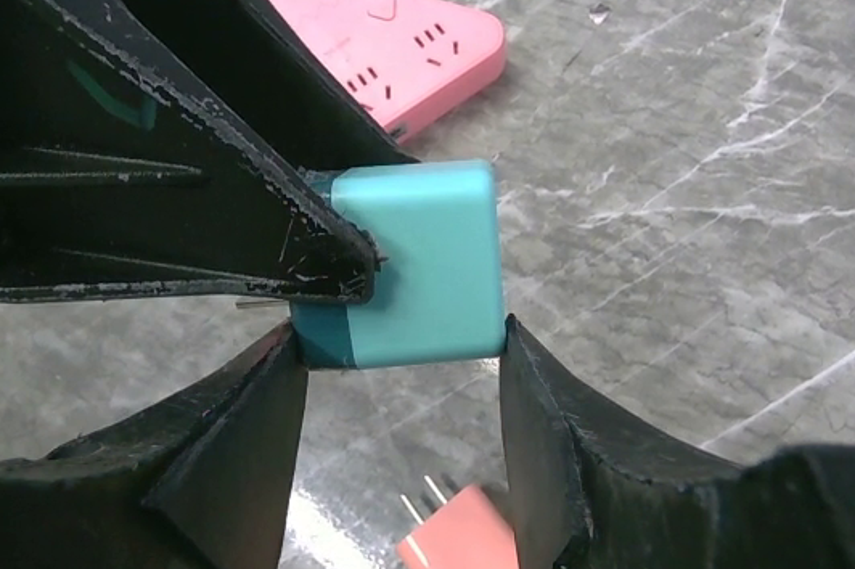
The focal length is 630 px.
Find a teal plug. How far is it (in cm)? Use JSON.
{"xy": [434, 311], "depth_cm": 12.9}
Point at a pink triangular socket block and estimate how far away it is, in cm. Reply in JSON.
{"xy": [409, 53], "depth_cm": 32.4}
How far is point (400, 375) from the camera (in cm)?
29.8
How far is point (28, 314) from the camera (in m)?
0.356
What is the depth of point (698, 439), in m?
0.263
